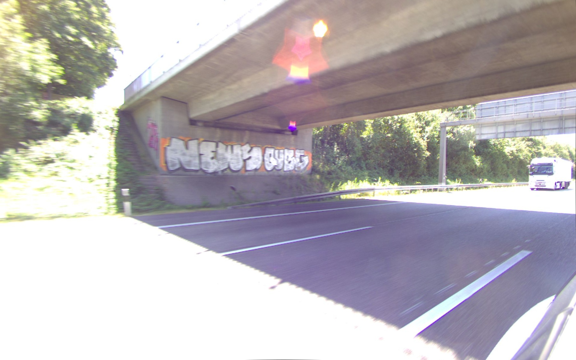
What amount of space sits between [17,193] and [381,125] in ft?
99.3

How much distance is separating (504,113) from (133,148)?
33005 millimetres

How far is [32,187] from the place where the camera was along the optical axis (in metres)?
12.3

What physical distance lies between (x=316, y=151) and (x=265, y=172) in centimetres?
959

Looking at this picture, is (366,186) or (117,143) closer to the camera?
(117,143)

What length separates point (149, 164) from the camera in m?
19.0

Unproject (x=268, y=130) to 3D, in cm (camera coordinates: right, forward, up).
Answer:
(-135, 2548, 380)

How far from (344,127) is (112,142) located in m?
24.6

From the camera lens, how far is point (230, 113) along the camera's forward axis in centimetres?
1841

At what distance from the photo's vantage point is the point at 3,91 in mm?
13434

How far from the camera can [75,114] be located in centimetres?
1922

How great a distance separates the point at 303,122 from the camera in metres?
22.9

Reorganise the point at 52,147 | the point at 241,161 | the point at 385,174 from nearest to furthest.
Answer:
the point at 52,147
the point at 241,161
the point at 385,174

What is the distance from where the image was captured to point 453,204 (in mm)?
15742

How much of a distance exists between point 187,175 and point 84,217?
27.5ft

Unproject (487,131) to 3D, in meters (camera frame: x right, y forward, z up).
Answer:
(20.50, 30.05, 4.34)

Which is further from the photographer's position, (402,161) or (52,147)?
(402,161)

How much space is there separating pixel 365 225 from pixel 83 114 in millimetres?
19199

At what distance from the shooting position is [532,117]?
89.5 ft

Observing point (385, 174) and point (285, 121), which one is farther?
point (385, 174)

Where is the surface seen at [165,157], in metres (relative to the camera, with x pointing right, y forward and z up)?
(-7.47, 18.68, 1.12)

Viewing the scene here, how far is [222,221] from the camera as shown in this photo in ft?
31.5

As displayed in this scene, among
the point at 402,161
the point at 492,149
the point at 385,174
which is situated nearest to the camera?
the point at 385,174
